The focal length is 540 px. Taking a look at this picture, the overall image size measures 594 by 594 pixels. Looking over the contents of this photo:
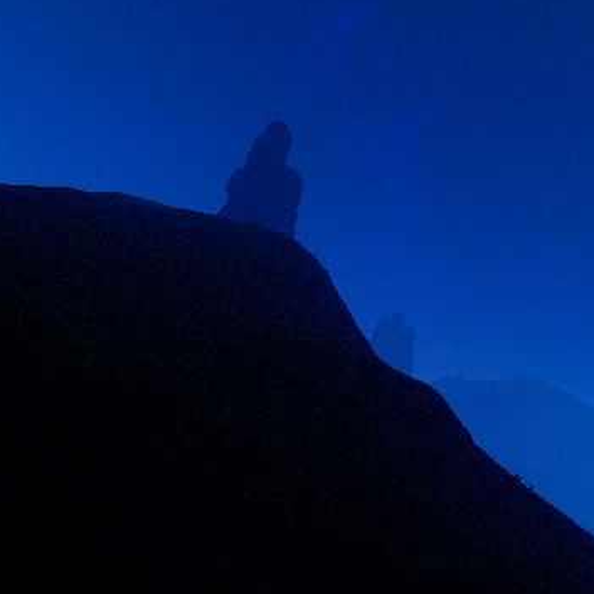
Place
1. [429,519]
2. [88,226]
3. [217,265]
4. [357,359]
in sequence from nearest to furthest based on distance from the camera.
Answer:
[429,519]
[357,359]
[88,226]
[217,265]

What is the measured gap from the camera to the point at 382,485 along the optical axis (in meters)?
19.7

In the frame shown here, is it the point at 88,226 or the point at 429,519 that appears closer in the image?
the point at 429,519

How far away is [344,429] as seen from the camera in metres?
23.1

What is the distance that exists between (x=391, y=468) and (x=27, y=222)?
25.0 metres

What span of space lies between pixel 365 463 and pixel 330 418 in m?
2.85

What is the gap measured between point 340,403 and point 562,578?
43.2 feet

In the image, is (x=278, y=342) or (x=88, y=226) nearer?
(x=278, y=342)

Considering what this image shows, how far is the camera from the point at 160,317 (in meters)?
26.9

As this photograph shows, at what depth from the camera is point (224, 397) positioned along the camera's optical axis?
68.9 ft

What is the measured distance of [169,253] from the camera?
116ft

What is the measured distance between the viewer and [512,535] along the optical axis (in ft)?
90.0

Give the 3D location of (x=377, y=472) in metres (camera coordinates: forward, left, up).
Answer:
(21.21, -3.19, -6.99)

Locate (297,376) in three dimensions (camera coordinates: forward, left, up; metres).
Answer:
(24.93, 0.03, -3.72)

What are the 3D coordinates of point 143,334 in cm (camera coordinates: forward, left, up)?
(2466, 718, -175)

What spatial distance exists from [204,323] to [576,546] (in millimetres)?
24772

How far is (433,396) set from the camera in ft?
108

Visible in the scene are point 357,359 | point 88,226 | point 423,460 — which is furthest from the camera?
point 88,226

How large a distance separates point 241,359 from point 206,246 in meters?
18.0

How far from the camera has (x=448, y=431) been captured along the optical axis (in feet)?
103

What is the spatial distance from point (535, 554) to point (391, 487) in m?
11.8

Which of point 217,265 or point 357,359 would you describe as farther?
point 217,265

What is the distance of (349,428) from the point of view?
920 inches
